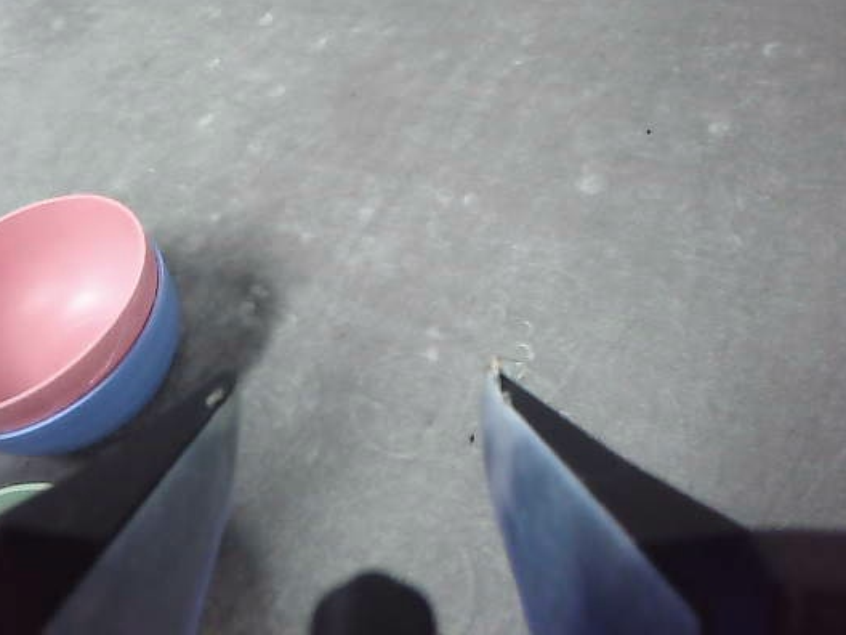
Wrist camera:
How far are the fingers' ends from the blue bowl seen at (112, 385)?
261 mm
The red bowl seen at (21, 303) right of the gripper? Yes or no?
no
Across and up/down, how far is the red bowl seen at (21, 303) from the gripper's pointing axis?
left by 212 mm; down by 125 mm
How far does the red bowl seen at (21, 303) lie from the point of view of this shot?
454 mm
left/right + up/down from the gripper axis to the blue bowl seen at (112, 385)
left by 123 mm; down by 122 mm
